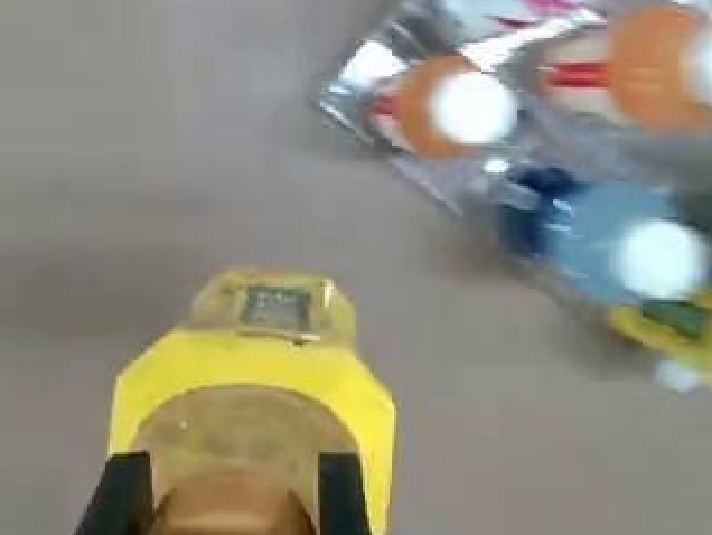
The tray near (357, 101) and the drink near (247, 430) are 0.498 m apart.
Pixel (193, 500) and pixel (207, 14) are 0.545 m apart.
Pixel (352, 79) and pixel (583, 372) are 0.291 m apart.
